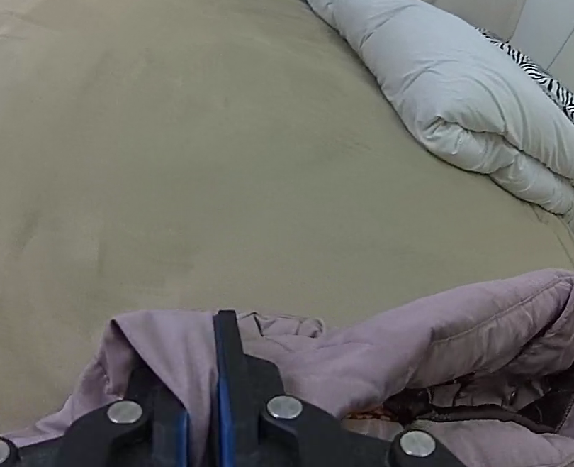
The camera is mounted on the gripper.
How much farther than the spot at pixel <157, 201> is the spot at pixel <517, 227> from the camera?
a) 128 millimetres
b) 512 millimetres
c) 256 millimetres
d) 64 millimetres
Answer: b) 512 millimetres
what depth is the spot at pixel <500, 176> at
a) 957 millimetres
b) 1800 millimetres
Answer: a) 957 millimetres
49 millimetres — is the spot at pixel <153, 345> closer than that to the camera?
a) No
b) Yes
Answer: a) No
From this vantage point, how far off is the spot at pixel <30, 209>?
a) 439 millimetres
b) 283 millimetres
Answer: b) 283 millimetres
